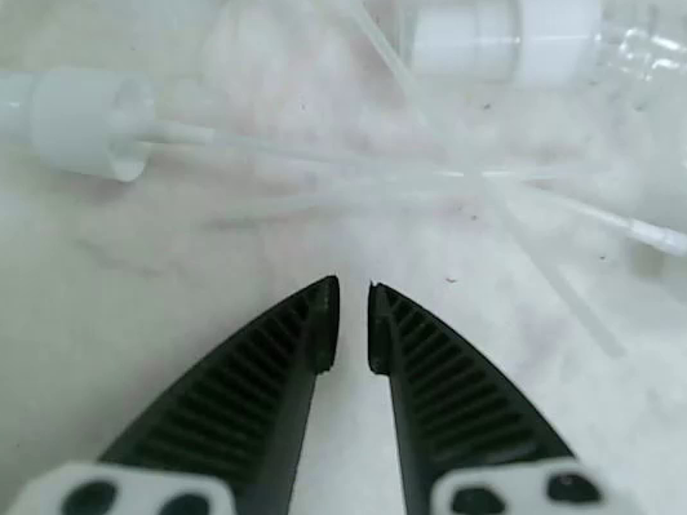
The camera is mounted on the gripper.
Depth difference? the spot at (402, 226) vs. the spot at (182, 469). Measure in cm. by 6.3 cm
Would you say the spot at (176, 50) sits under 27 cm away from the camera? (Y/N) Y
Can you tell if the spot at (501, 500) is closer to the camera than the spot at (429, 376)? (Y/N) Y
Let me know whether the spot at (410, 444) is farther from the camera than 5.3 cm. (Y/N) Y
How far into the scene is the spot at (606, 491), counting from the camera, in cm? It's roughly 7.5 cm from the lens.
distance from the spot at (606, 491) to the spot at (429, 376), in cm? Looks like 3.7 cm.
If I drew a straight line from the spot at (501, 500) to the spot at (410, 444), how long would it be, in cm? About 2.0 cm.
